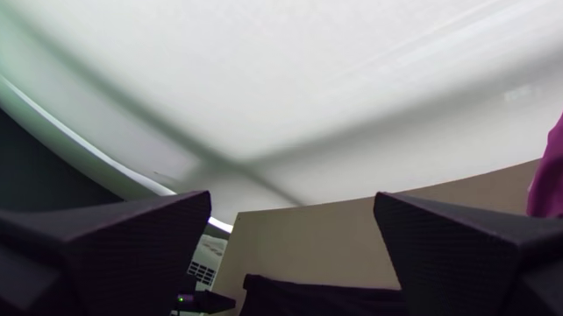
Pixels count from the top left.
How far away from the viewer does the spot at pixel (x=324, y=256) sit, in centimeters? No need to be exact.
65

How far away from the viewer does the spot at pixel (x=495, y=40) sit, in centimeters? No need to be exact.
34

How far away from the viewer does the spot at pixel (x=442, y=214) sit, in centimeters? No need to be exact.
7

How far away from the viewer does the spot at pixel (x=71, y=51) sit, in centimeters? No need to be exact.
59

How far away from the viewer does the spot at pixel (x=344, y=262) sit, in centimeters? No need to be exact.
60

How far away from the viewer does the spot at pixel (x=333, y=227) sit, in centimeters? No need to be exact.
68

